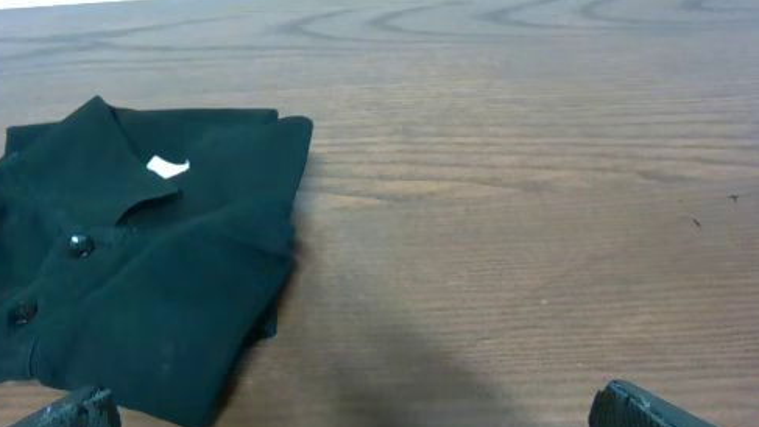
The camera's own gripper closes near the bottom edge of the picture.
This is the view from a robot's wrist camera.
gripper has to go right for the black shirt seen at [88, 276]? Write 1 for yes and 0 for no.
0

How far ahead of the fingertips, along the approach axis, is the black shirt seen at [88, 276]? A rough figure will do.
5 in

